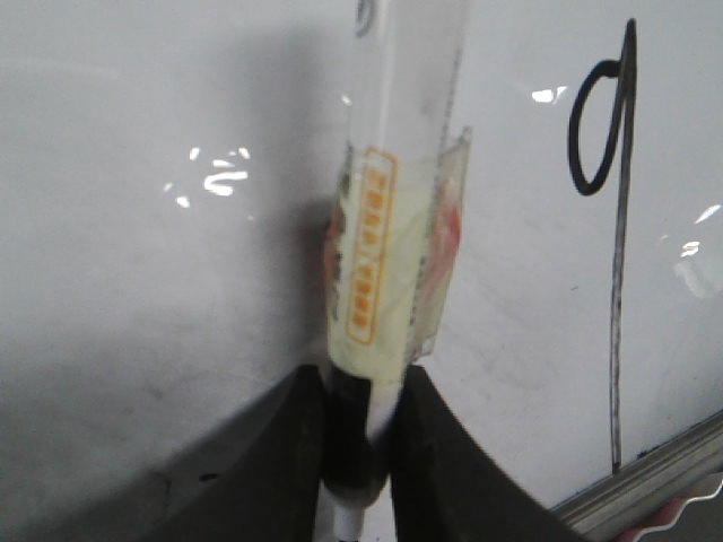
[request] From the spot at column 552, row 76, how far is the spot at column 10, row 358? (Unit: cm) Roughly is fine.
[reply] About 13 centimeters
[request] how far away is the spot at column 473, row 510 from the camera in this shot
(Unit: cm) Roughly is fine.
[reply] About 7 centimeters
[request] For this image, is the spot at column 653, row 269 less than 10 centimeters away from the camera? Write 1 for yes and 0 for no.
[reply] 0
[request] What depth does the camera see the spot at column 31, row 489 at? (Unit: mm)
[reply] About 105 millimeters
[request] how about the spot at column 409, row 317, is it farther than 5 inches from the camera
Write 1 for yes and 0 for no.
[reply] 0
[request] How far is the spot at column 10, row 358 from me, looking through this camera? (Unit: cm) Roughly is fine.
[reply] About 10 centimeters
